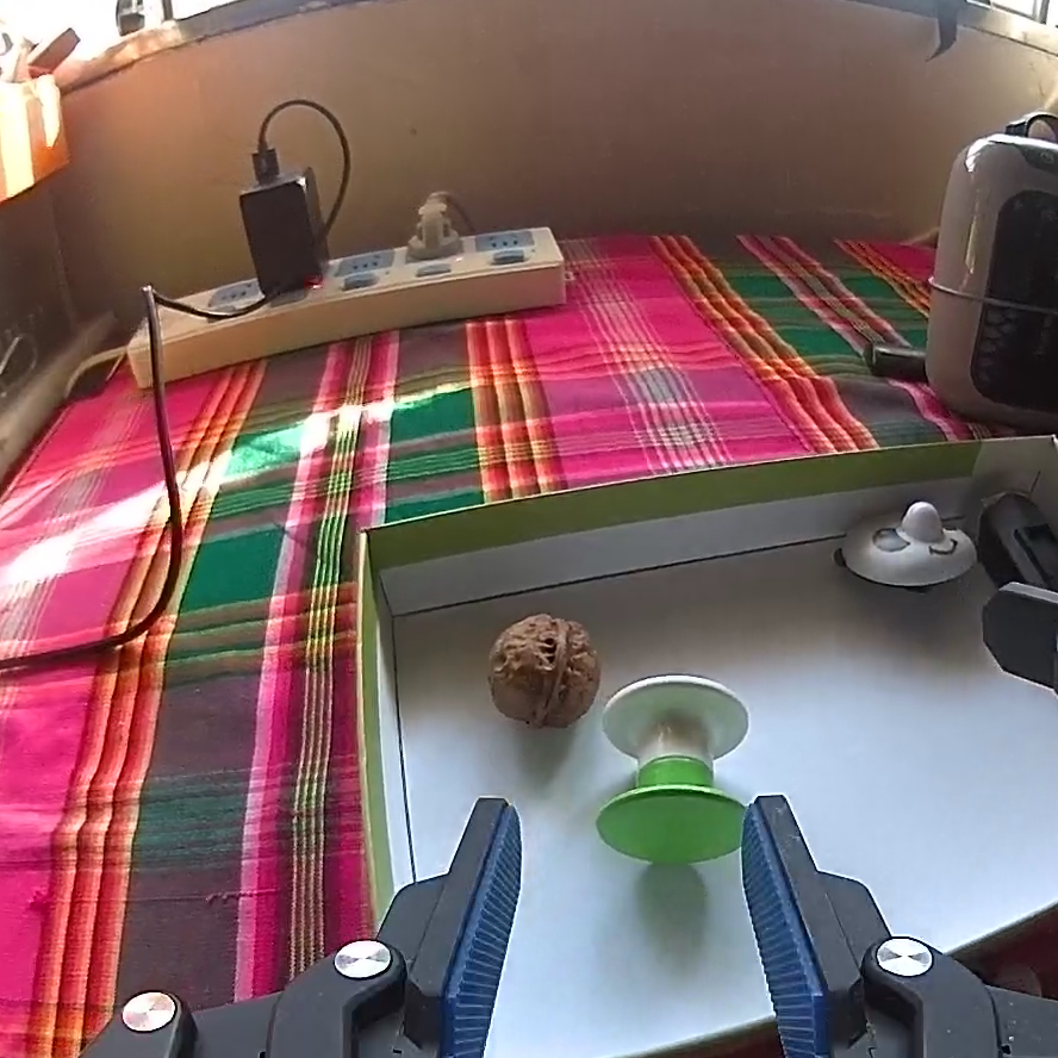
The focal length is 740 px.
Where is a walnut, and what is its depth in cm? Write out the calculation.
Position in the image: (545, 667)
Edges: (544, 614), (544, 726)
Apparent size = 726 - 614 = 112 px
Real size: about 2.8 cm
Depth = focal length * real size / apparent size = 740 * 2.8 / 112 = 18.5 cm
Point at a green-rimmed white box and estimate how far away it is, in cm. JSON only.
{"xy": [941, 780], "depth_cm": 17.8}
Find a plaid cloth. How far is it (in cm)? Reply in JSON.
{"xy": [68, 840], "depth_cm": 15.8}
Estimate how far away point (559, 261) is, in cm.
35.5
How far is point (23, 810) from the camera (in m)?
0.164
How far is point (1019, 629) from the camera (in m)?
0.131
